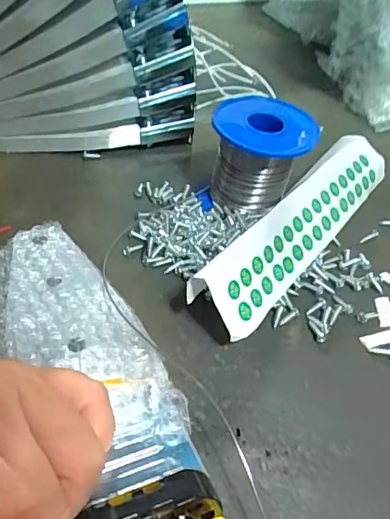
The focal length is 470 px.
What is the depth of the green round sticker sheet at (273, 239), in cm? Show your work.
Endpoints: (376, 150), (216, 309)
Actual size ≈ 14.5 cm
Size in the image = √((376 − 216)² + (309 − 150)²) = 226 px
Distance from the camera = focal length × actual size / size in the image = 470 × 14.5 / 226 = 30.2 cm
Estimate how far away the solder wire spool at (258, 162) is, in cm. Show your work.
Endpoints: (260, 95), (260, 214)
Actual size ≈ 7.8 cm
Size in the image = 214 − 95 = 119 px
Distance from the camera = focal length × actual size / size in the image = 470 × 7.8 / 119 = 30.8 cm
